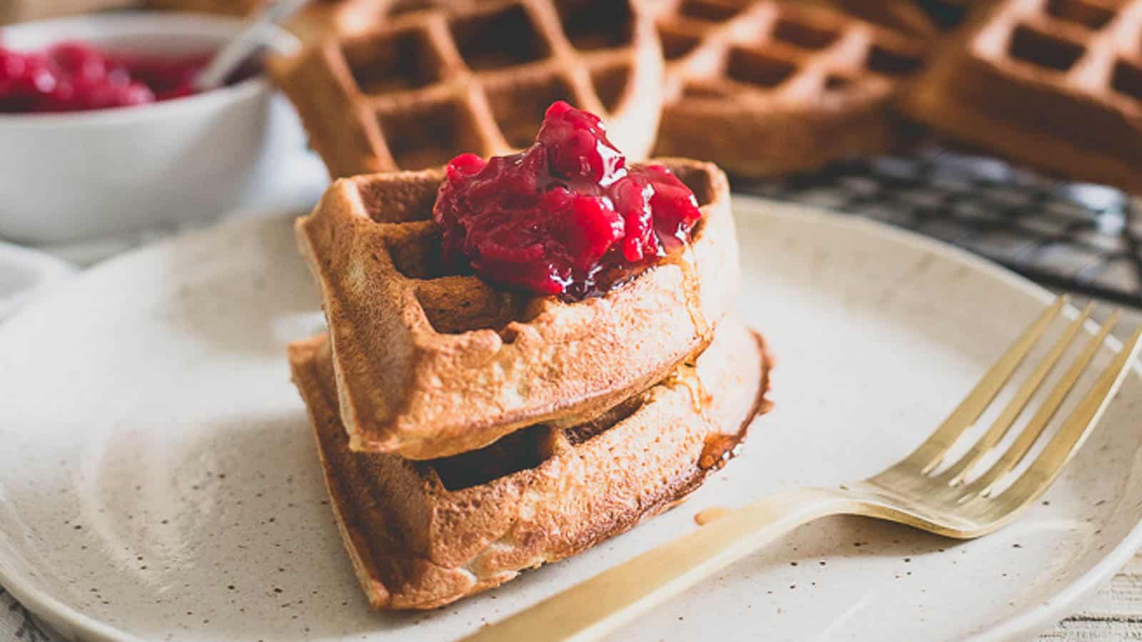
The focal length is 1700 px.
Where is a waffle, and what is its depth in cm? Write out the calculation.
Location: (527, 479)
Endpoints: (342, 527), (763, 406)
Size in pixels = sqrt((763 - 342)**2 + (527 - 406)**2) = 438 px
Actual size ~ 8.1 cm
Depth = focal length * actual size / size in pixels = 1700 * 8.1 / 438 = 31.4 cm
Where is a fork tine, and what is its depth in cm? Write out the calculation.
Location: (1016, 404)
Endpoints: (951, 483), (1093, 303)
Size in pixels = sqrt((1093 - 951)**2 + (483 - 303)**2) = 229 px
Actual size ~ 4.7 cm
Depth = focal length * actual size / size in pixels = 1700 * 4.7 / 229 = 34.9 cm
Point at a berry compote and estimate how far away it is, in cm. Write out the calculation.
Location: (563, 212)
Endpoints: (433, 212), (698, 209)
Size in pixels = sqrt((698 - 433)**2 + (212 - 209)**2) = 265 px
Actual size ~ 4.8 cm
Depth = focal length * actual size / size in pixels = 1700 * 4.8 / 265 = 30.8 cm
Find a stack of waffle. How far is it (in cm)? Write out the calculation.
Location: (509, 392)
Endpoints: (311, 409), (766, 372)
Size in pixels = sqrt((766 - 311)**2 + (409 - 372)**2) = 457 px
Actual size ~ 8.4 cm
Depth = focal length * actual size / size in pixels = 1700 * 8.4 / 457 = 31.2 cm
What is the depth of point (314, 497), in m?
0.339
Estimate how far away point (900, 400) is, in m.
0.377
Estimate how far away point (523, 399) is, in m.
0.296
